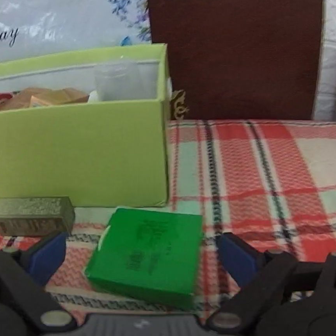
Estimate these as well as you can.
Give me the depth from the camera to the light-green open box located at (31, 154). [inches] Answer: Estimated at 7.4 in.
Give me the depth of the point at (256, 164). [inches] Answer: Estimated at 10.1 in.
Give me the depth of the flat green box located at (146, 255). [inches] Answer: Estimated at 6.5 in.
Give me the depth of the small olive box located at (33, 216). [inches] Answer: Estimated at 7.3 in.
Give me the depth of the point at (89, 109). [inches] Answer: Estimated at 6.6 in.
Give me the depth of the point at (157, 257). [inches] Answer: Estimated at 6.5 in.
